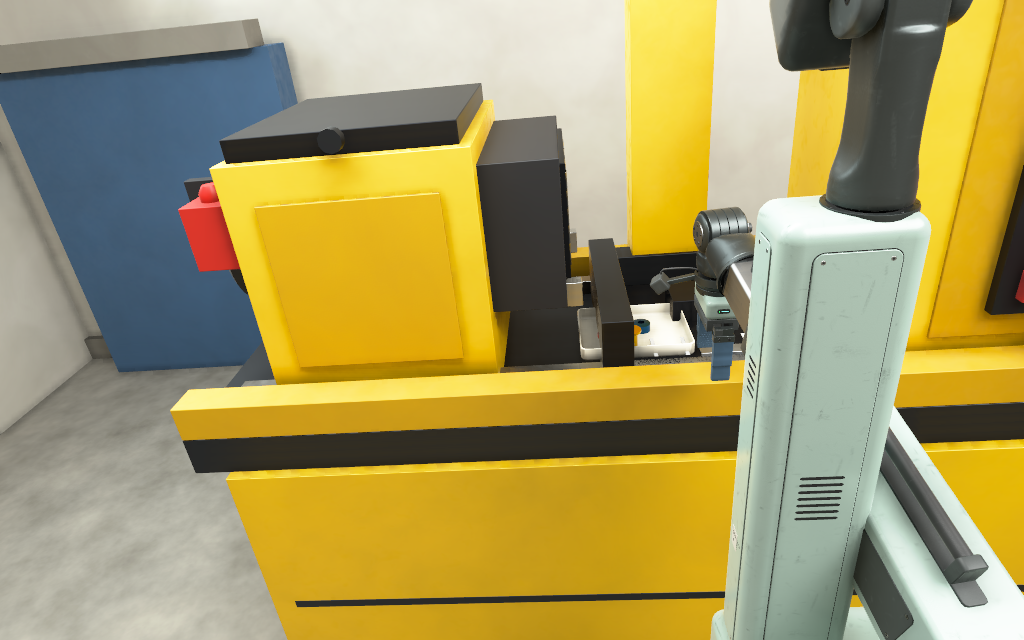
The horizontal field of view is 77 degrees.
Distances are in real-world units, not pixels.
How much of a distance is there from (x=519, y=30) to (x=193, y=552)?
230.8 centimetres

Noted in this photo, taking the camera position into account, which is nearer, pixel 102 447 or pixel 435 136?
pixel 435 136

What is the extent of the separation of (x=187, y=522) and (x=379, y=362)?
1.511 meters

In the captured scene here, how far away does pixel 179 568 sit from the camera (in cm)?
207.0

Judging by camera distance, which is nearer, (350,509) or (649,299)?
(350,509)

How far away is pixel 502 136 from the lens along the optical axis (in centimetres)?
126.8

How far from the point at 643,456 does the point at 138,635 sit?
1.634 m

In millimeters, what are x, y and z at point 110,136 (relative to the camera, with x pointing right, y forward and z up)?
(-1712, 2729, 783)

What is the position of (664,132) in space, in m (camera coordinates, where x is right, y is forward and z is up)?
(0.331, 1.388, 0.407)

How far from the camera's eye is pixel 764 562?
62.1 cm

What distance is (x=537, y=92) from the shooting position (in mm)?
2751

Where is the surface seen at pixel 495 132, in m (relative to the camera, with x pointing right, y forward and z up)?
(-0.034, 1.311, 0.384)

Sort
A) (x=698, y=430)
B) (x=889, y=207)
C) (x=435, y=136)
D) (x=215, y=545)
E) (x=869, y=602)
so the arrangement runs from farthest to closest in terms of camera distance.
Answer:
1. (x=215, y=545)
2. (x=698, y=430)
3. (x=435, y=136)
4. (x=869, y=602)
5. (x=889, y=207)

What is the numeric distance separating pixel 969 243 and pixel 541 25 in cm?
202.7

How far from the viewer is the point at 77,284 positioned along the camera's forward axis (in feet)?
10.820

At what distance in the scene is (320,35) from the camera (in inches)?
105.86

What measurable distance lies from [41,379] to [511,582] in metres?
2.928

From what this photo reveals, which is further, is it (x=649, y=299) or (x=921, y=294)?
(x=649, y=299)

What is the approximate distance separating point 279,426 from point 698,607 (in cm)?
91.5

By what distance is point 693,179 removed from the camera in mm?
1432

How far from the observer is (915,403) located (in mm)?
1089

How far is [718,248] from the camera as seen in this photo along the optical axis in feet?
2.954

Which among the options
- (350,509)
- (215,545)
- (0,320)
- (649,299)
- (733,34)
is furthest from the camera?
(0,320)
